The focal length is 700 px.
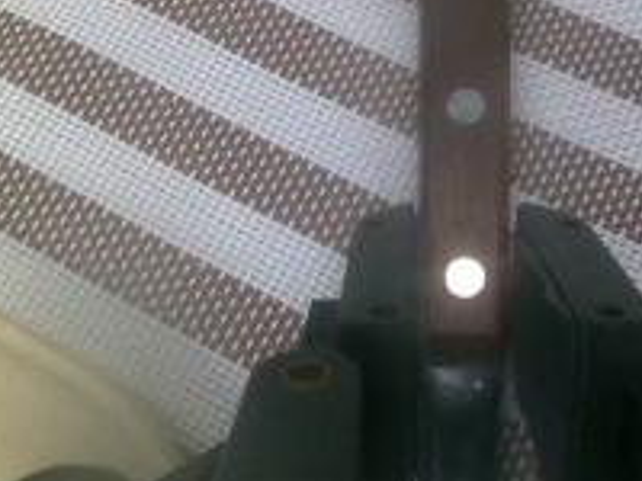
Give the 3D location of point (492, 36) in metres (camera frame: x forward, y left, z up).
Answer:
(0.089, -0.023, 0.027)

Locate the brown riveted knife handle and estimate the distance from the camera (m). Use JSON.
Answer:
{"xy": [463, 30], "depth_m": 0.089}

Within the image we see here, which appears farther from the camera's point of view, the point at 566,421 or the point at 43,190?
the point at 43,190

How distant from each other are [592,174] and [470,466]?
0.053 m

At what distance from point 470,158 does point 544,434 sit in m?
0.034

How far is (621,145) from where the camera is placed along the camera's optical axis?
0.360 feet

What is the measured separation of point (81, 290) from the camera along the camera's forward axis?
117 mm

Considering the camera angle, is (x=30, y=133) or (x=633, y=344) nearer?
(x=633, y=344)

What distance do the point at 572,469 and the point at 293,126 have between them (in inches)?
2.79

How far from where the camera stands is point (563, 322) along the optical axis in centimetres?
7.0

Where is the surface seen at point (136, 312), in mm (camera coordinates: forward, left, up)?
(115, 29, -11)

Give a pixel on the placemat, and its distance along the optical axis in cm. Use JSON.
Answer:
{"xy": [126, 78], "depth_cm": 12.4}

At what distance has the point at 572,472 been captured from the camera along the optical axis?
2.83 inches

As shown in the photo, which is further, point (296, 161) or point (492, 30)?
point (296, 161)

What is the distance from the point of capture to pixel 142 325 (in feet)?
0.376

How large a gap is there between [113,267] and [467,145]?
0.204 feet

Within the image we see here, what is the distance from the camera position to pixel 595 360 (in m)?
0.068

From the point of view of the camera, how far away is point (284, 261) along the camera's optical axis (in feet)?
0.373

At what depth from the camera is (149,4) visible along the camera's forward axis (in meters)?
0.127
